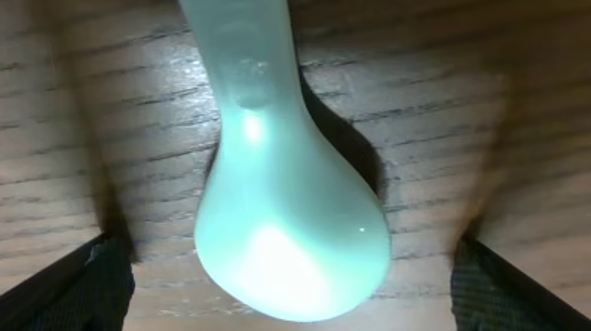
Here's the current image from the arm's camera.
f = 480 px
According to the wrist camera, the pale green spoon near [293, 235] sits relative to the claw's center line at 1.9 centimetres up.
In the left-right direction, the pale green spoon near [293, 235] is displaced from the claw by 0.2 centimetres to the right.
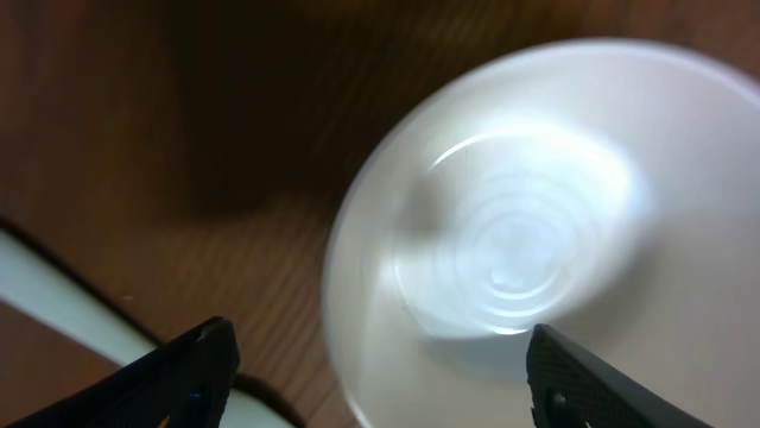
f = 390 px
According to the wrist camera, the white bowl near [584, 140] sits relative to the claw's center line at 3.9 centimetres up.
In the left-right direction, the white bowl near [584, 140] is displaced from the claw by 7.0 centimetres to the right.
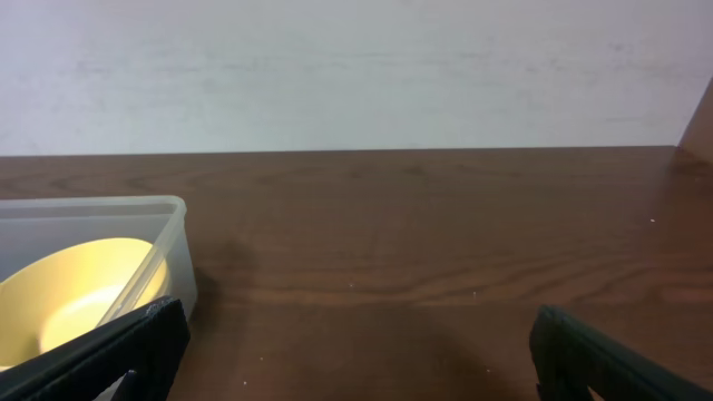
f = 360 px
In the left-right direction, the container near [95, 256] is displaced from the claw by 21.3 centimetres to the left.
